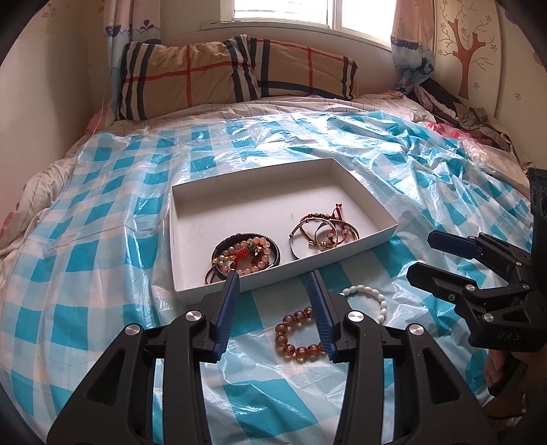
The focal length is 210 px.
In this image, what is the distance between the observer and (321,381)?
0.142 m

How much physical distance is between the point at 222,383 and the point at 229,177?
11.03 inches

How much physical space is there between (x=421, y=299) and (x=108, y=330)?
0.362 metres

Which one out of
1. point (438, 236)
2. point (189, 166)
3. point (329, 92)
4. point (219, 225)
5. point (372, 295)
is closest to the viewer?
point (438, 236)

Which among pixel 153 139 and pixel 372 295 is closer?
pixel 372 295

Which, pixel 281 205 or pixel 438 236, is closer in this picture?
pixel 438 236

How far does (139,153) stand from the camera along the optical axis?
19.24 inches

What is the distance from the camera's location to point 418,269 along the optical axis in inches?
4.57

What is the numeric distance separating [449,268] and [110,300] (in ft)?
1.454

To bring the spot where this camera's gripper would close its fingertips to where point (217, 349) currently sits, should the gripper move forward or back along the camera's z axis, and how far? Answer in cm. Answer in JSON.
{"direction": "back", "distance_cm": 6.5}

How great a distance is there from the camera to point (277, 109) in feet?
2.388

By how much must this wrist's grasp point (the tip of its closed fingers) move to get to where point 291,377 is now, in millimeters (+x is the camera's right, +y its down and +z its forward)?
(17, 100, 17)

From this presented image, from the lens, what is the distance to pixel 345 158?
1.364 ft

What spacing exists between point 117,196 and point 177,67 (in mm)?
672

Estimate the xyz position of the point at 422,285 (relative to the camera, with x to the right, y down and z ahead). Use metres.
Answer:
(0.103, 0.043, 0.113)

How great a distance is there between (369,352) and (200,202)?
0.312 metres

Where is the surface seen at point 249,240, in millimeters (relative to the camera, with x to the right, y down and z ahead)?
(-27, 22, 253)

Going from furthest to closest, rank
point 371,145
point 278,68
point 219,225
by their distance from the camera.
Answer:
point 278,68 > point 371,145 > point 219,225

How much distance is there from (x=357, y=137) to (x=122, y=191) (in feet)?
2.048

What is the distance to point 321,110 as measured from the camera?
725 millimetres

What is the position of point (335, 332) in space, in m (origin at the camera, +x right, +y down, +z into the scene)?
(0.024, 0.042, 0.071)

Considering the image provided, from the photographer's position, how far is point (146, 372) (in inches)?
2.04

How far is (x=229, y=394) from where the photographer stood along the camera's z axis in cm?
12.1

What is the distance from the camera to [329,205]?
12.86 inches

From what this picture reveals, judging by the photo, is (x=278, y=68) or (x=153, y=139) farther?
(x=278, y=68)

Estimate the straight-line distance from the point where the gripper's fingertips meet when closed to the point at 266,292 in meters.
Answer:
0.098

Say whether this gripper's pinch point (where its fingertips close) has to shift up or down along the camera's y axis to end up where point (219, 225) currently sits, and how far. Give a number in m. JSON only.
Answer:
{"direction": "up", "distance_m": 0.031}
